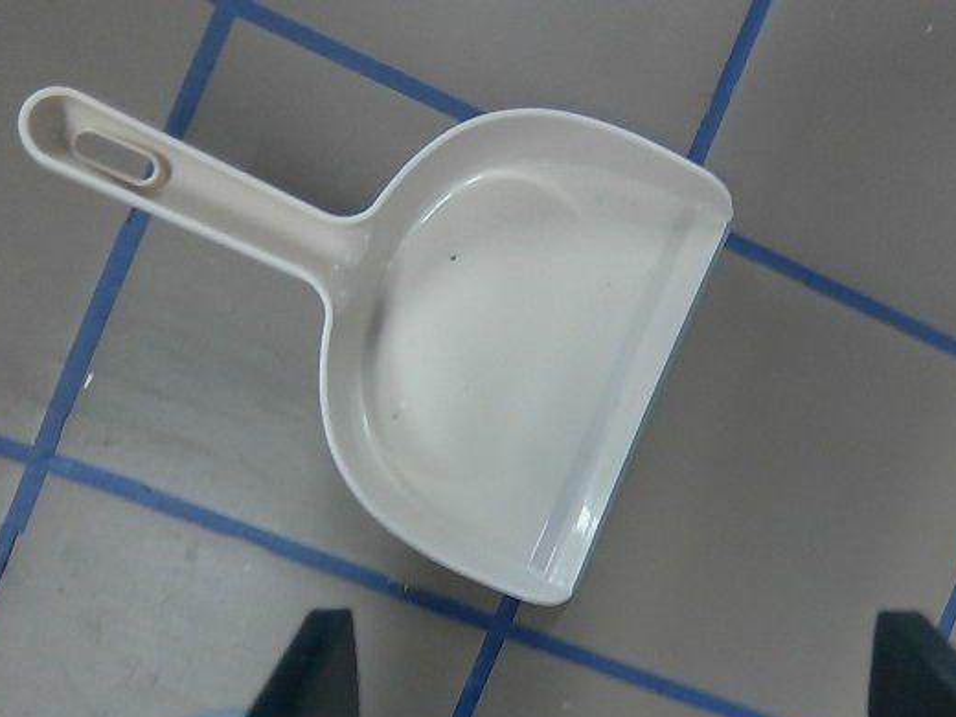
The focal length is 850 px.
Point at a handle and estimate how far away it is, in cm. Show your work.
Pixel: (89, 142)
Edge pixels: (171, 222), (203, 154)
Size in the image = √((203 - 171)² + (222 - 154)²) = 75 px
True size ≈ 3.3 cm
Depth = focal length × true size / size in the image = 850 × 3.3 / 75 = 37.4 cm
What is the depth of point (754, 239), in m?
0.46
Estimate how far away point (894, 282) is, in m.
0.47
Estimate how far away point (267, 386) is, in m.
0.42
